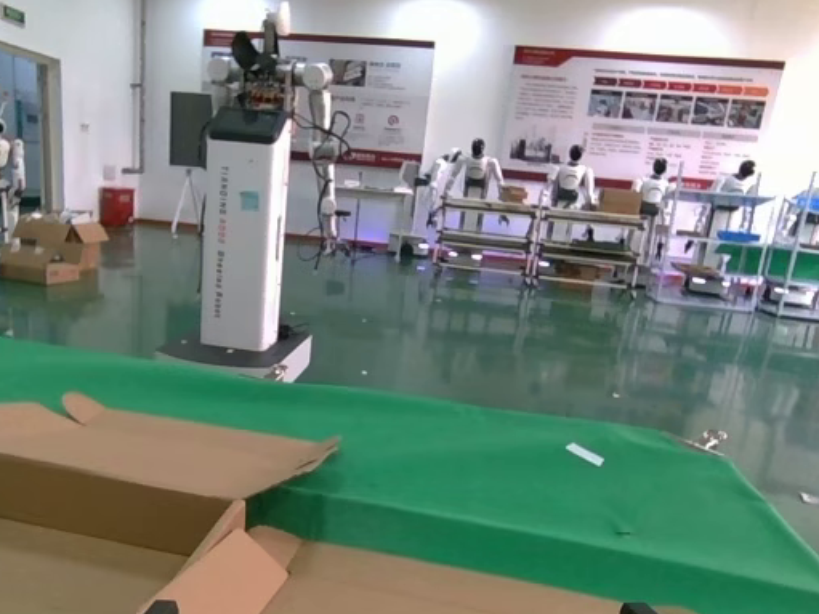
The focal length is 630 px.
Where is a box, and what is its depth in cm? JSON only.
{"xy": [616, 201], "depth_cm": 564.3}
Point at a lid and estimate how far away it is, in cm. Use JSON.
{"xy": [207, 460], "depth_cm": 58.1}
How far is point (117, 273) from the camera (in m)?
5.116
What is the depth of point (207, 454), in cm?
60.4
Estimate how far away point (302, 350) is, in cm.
280.6
